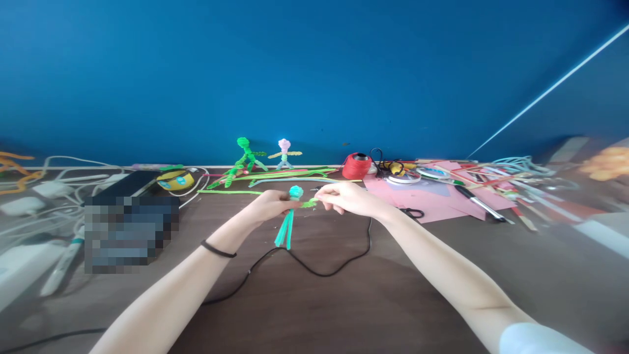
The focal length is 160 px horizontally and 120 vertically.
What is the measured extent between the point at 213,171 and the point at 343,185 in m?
0.404

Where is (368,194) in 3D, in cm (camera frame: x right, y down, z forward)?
(8.7, 3.1, 22.7)

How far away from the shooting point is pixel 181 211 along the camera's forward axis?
34.6cm

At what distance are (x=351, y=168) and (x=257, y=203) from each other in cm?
29.4

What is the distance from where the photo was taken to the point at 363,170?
0.432 m

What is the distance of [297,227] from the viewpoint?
326 mm

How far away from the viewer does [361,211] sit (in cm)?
22.3

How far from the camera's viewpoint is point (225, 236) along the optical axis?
20.7cm

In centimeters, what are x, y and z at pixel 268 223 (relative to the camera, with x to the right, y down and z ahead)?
(-8.6, 12.9, 33.6)

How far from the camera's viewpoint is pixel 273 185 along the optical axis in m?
0.429

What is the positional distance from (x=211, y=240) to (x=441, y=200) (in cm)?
52.0

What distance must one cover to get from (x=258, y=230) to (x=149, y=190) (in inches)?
11.94

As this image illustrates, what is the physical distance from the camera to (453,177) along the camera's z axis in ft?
1.583

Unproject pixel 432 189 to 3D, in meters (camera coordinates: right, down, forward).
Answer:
(0.350, 0.043, 0.446)

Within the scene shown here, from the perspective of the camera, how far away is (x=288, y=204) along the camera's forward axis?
263 millimetres

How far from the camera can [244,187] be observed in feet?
1.348
